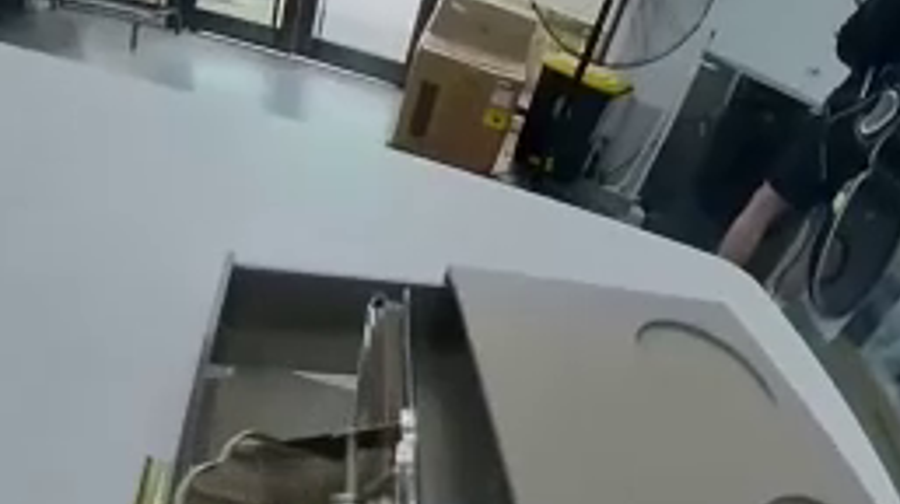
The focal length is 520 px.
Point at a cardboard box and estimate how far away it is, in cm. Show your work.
Location: (464, 75)
Edge pixels: (412, 65), (521, 92)
Size in the image = √((521 − 412)² + (92 − 65)²) = 112 px
Physical size ≈ 47.5 cm
Distance = focal length × physical size / size in the image = 520 × 47.5 / 112 = 220.5 cm
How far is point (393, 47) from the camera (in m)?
2.934
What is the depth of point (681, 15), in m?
1.829
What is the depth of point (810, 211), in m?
1.532
